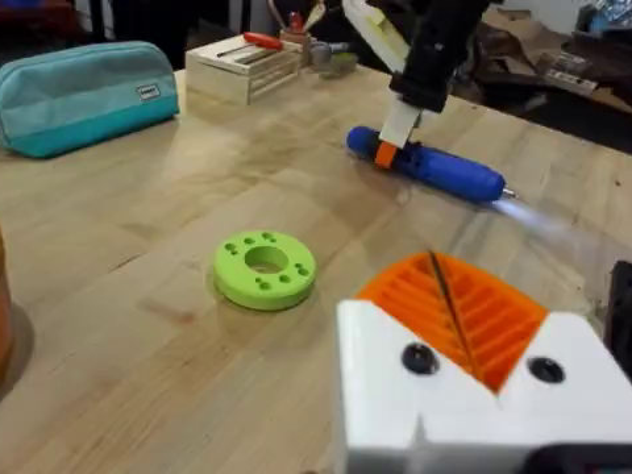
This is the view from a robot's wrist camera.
1. Say which is nearer to the lens: the surface at [48, 360] or the surface at [549, 99].
The surface at [48, 360].
2. Which has the lower depth value, the surface at [253, 177] or the surface at [28, 342]?
The surface at [28, 342].
3. Taking depth into account, what's the distance between the surface at [108, 441] and the surface at [48, 360]? Write numbers in words.
Seventy-eight millimetres.
4. Compute the depth of the surface at [108, 441] in camera coordinates. Write numbers in words.
Two hundred eighty-four millimetres.
5. What distance is the surface at [543, 24] from the camera at? Write numbers in words.
One thousand five hundred sixty-six millimetres.
6. What is the direct line distance between the surface at [336, 210] and the surface at [543, 24]? Write numbers in words.
One thousand four hundred thirty-two millimetres.
